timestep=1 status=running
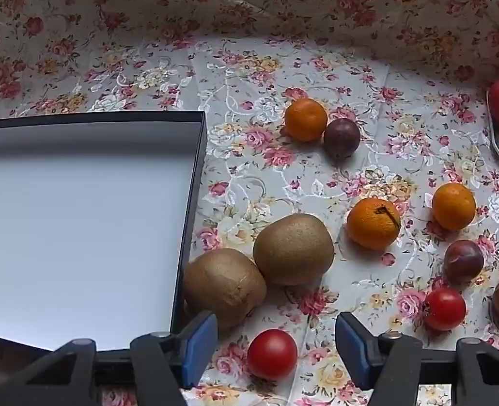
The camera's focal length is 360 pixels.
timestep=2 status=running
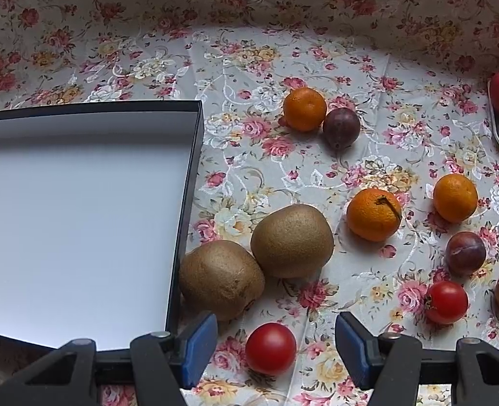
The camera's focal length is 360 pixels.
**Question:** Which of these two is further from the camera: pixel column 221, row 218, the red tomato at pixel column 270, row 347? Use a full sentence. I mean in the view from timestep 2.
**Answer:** Of pixel column 221, row 218 and the red tomato at pixel column 270, row 347, the one sitting further away is pixel column 221, row 218.

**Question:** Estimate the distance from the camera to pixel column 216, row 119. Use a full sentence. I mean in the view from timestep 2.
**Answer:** Pixel column 216, row 119 sits 33.7 centimeters from the camera.

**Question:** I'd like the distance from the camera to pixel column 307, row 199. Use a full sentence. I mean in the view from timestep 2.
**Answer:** The image puts pixel column 307, row 199 at a depth of 29.3 centimeters.

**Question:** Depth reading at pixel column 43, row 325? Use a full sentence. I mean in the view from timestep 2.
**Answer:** From where the picture was taken, pixel column 43, row 325 is about 23.6 centimeters away.

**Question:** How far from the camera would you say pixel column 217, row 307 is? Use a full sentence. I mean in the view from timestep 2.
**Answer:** The image puts pixel column 217, row 307 at a depth of 21.7 centimeters.

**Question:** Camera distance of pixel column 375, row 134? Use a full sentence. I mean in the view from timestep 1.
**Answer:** The distance between the camera and pixel column 375, row 134 comes out to 34.3 centimeters.

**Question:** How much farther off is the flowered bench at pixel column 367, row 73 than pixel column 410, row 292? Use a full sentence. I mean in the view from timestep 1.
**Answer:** Subtracting the depth of pixel column 410, row 292 from that of the flowered bench at pixel column 367, row 73 gives 13.7 centimeters.

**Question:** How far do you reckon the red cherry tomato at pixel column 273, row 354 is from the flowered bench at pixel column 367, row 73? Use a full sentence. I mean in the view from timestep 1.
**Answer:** Taking depth into account, the red cherry tomato at pixel column 273, row 354 and the flowered bench at pixel column 367, row 73 are 33.4 centimeters apart.

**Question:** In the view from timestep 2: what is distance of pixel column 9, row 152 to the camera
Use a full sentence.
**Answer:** From the lens, pixel column 9, row 152 is about 31.5 centimeters away.

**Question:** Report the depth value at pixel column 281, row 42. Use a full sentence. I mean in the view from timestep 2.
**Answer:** Pixel column 281, row 42 is at a depth of 40.1 centimeters.

